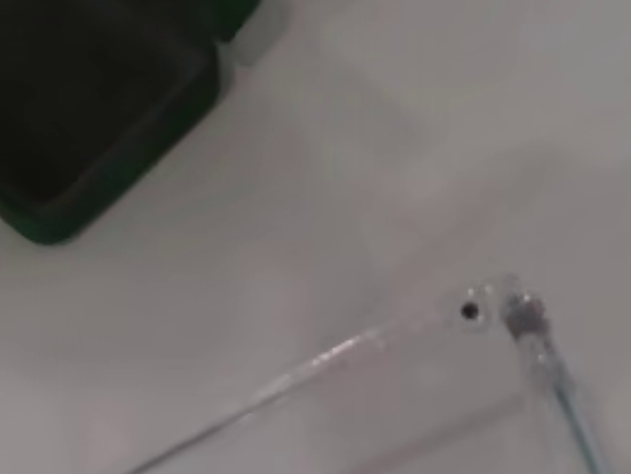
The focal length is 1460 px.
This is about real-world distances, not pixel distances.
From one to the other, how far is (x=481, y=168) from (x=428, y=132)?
1.7cm

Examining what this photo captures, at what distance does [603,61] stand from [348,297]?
9.3 centimetres

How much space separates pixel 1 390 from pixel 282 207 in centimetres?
7.8

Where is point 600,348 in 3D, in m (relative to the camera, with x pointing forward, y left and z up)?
(0.338, -0.065, -0.025)

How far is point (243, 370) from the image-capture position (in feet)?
1.103

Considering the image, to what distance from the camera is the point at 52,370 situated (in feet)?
1.105

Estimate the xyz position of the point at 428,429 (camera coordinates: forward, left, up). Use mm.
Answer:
(330, -25, -43)

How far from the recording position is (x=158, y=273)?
348 millimetres

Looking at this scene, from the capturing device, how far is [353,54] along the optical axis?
1.234 ft

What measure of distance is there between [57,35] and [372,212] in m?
0.093

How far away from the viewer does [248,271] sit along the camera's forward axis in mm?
348

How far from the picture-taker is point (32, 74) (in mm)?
366

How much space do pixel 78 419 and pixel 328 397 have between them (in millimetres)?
56

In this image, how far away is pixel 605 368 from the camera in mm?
335

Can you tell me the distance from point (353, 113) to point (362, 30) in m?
0.026

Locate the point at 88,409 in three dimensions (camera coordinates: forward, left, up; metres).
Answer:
(0.332, 0.051, -0.038)

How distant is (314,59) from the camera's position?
0.375 metres

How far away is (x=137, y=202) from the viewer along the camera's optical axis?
357 millimetres
